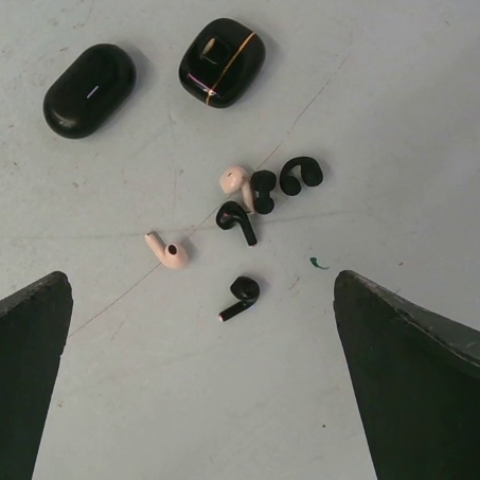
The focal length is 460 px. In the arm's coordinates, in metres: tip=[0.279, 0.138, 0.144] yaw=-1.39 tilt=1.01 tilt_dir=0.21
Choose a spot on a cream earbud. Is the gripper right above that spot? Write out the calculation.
Cream earbud: pixel (171, 254)
Going straight down, the gripper lands at: (214, 282)
Gap right in the picture ≈ -0.026 m
Gap up in the picture ≈ 0.017 m
Picture right, in the arm's axes = (cos(yaw), sin(yaw)) = (cos(-1.39), sin(-1.39)) = (0.180, -0.984)
Picture up, in the arm's axes = (-sin(yaw), cos(yaw)) = (0.984, 0.180)
Move = gap right × picture right + gap up × picture up = -0.026 × (0.180, -0.984) + 0.017 × (0.984, 0.180) = (0.012, 0.029) m
Target = tip + move = (0.279, 0.138) + (0.012, 0.029) = (0.291, 0.167) m
Length of the move = √(0.012² + 0.029²) = 0.031 m
Lined up (within 0.02 m)? 0.031 ≥ 0.02, so no
